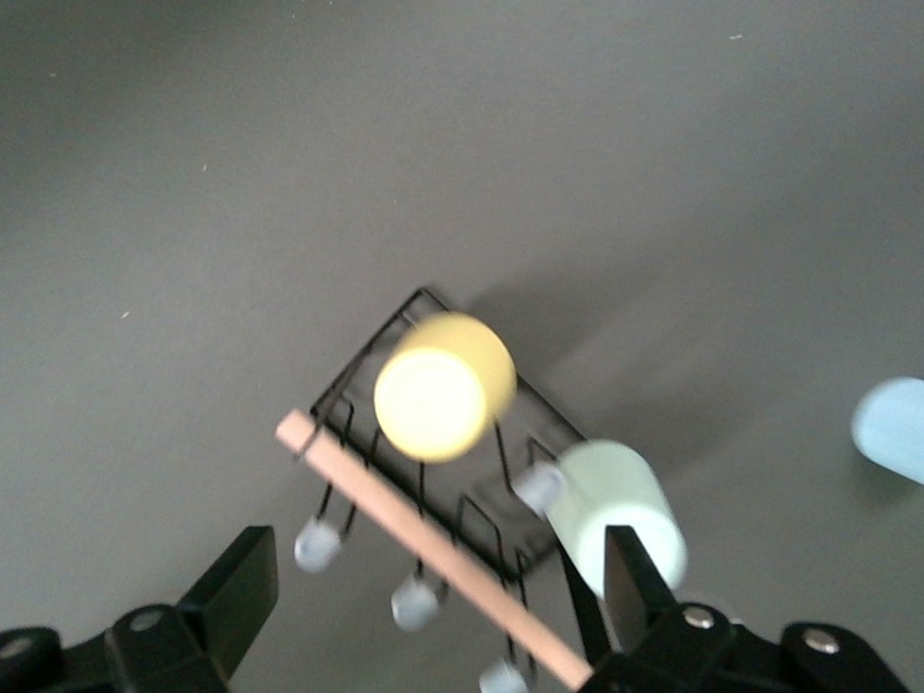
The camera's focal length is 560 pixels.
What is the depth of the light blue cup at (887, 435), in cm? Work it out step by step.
Actual span ≈ 6.8 cm
Edge pixels: (887, 381), (887, 468)
Apparent span = 468 − 381 = 87 px
Depth = focal length × actual span ÷ apparent span = 560 × 6.8 ÷ 87 = 43.8 cm
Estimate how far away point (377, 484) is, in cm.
27.2
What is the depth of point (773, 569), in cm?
48.2
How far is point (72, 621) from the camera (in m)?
0.483
